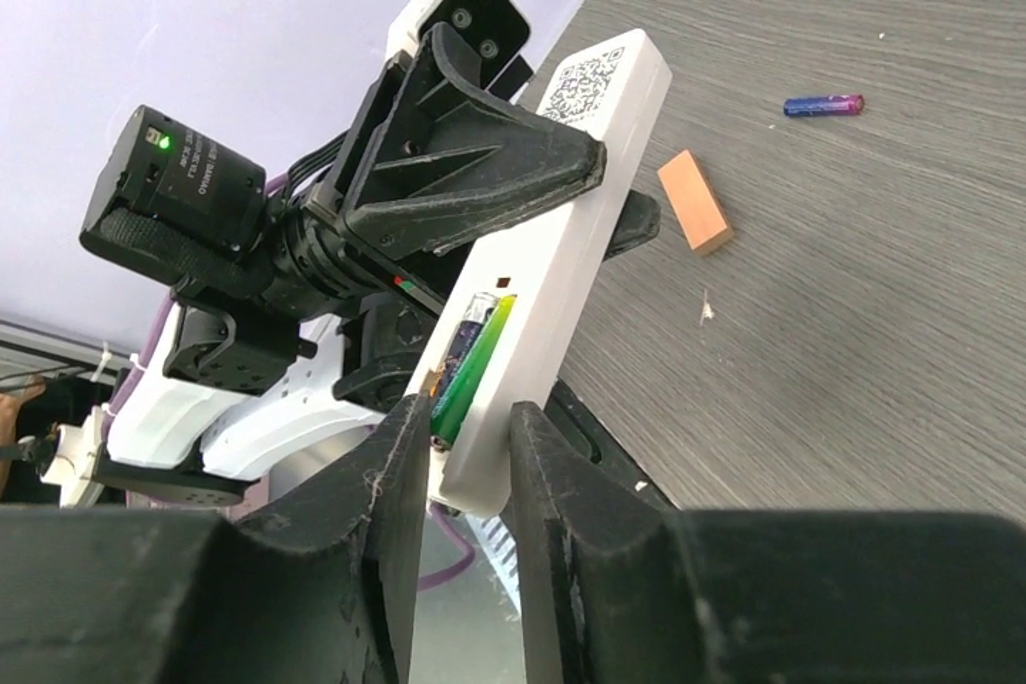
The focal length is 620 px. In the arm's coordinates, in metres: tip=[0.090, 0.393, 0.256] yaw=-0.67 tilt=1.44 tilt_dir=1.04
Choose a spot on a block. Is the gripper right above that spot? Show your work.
Block: at (706, 227)
Where the gripper would land: (471, 414)
Error right in the image ≈ -0.016 m (measured in the arm's xy plane; from this camera angle, the point appears right of the landing spot)
Error up in the image ≈ 0.195 m
Image right, in the arm's axes = (cos(yaw), sin(yaw)) = (cos(-0.67), sin(-0.67)) = (0.784, -0.621)
Image up, in the arm's axes = (-sin(yaw), cos(yaw)) = (0.621, 0.784)
Move = error right × image right + error up × image up = -0.016 × (0.784, -0.621) + 0.195 × (0.621, 0.784) = (0.109, 0.163) m
Goal = tip + move = (0.090, 0.393) + (0.109, 0.163) = (0.199, 0.556) m
Distance to move = √(0.109² + 0.163²) = 0.196 m
Lined up (within 0.02 m)? 0.196 ≥ 0.02, so no
